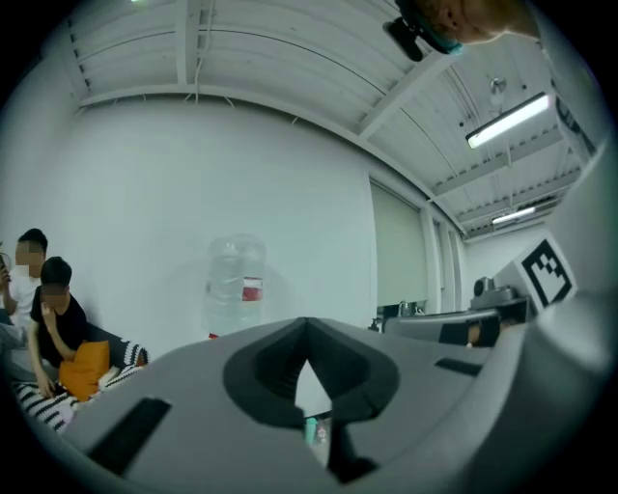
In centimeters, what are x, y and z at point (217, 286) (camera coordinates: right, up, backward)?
(-35.5, -15.4, -50.8)

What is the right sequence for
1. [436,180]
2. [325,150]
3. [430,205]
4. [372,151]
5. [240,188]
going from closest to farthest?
1. [240,188]
2. [325,150]
3. [372,151]
4. [436,180]
5. [430,205]

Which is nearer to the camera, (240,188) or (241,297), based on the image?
(241,297)

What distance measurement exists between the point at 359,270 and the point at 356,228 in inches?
14.85

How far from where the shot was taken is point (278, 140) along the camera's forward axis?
3.691ft

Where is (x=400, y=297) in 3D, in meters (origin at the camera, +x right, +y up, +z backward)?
(1.137, -0.631, -1.580)

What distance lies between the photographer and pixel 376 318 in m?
1.039

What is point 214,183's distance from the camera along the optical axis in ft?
2.739

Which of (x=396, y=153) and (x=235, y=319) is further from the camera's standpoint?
(x=396, y=153)

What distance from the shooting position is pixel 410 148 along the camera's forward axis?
1521 millimetres

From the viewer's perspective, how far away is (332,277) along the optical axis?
1.043 metres

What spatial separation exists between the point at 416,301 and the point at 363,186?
1767 millimetres

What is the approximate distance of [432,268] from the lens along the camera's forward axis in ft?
6.524

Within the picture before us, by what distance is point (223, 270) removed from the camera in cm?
52.6

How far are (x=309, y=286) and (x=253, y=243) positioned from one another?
504mm

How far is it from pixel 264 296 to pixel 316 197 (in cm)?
83.4

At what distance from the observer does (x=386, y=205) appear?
184.7 centimetres

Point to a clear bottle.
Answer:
(236, 286)
